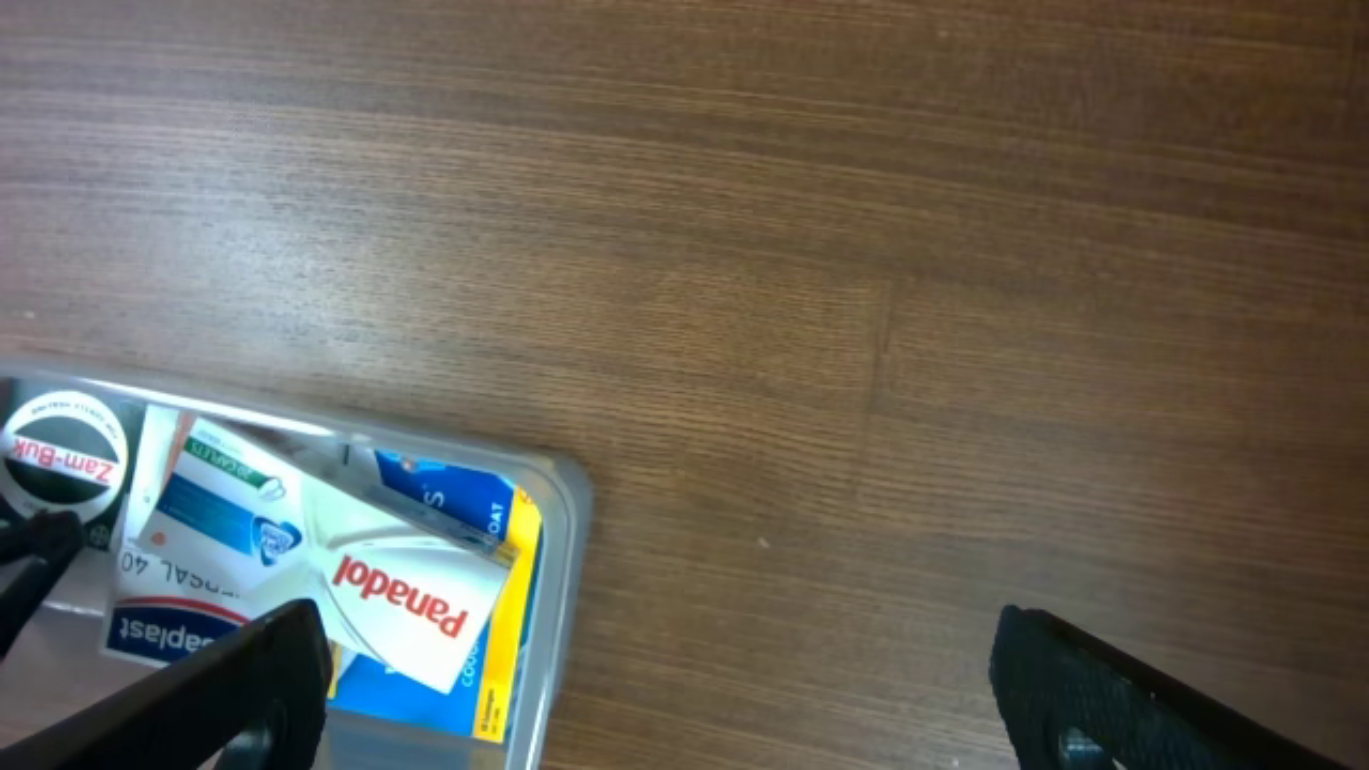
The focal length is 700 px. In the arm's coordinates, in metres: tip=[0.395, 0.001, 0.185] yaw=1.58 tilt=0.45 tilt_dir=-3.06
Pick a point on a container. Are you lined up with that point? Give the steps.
Container: pixel (54, 664)
Where the gripper would land: (696, 474)
Offset right in the image ≈ -0.290 m
Offset up in the image ≈ -0.090 m
Image right, in the arm's axes = (cos(yaw), sin(yaw)) = (cos(1.58), sin(1.58)) = (-0.009, 1.000)
Image up, in the arm's axes = (-sin(yaw), cos(yaw)) = (-1.000, -0.009)
Move = offset right · image right + offset up · image up = -0.290 · (-0.009, 1.000) + (-0.090) · (-1.000, -0.009) = (0.093, -0.289) m
New position = tip + move = (0.395, 0.001) + (0.093, -0.289) = (0.488, -0.288) m
Distance to move = √(0.093² + (-0.289)²) = 0.304 m
Lined up (within 0.02 m)? 0.304 ≥ 0.02, so no
